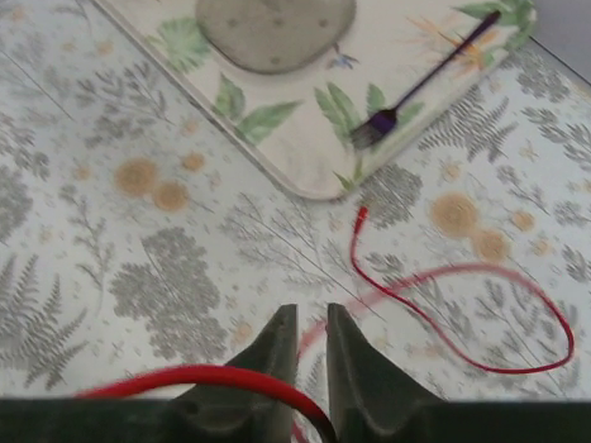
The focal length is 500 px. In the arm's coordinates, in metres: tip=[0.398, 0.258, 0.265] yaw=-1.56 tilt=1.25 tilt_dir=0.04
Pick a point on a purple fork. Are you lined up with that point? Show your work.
Purple fork: at (380, 125)
Where the gripper would land if lowered vertically: (338, 398)
Offset right in the image: about 0.041 m
Offset up in the image: about 0.237 m
Image right, in the arm's axes = (cos(yaw), sin(yaw)) = (cos(-1.56), sin(-1.56)) = (0.011, -1.000)
Image up, in the arm's axes = (-sin(yaw), cos(yaw)) = (1.000, 0.011)
Move = offset right * image right + offset up * image up = 0.041 * (0.011, -1.000) + 0.237 * (1.000, 0.011) = (0.237, -0.038) m
New position = tip + move = (0.398, 0.258) + (0.237, -0.038) = (0.635, 0.220) m
Distance to move = sqrt(0.237^2 + (-0.038)^2) = 0.240 m
Lined up (within 0.02 m)? 0.240 >= 0.02, so no
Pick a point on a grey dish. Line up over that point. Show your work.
Grey dish: at (279, 6)
Where the gripper would land if lowered vertically: (338, 398)
Offset right in the image: about -0.055 m
Offset up in the image: about 0.377 m
Image right, in the arm's axes = (cos(yaw), sin(yaw)) = (cos(-1.56), sin(-1.56)) = (0.011, -1.000)
Image up, in the arm's axes = (-sin(yaw), cos(yaw)) = (1.000, 0.011)
Move = offset right * image right + offset up * image up = -0.055 * (0.011, -1.000) + 0.377 * (1.000, 0.011) = (0.376, 0.059) m
New position = tip + move = (0.398, 0.258) + (0.376, 0.059) = (0.774, 0.317) m
Distance to move = sqrt(0.376^2 + 0.059^2) = 0.381 m
Lined up to begin with (within 0.02 m)? 0.381 >= 0.02, so no
